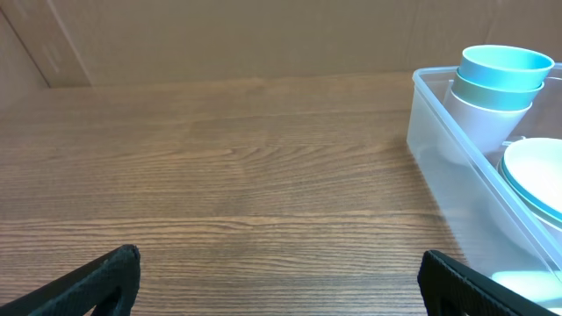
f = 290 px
The alignment correction needed for the blue cup located at 488,97 in the end effector's frame is 0.20 metres to the right and 0.00 metres up.
The Euclidean distance from the gripper fingertips to the container located at 477,200 is 0.21 metres.
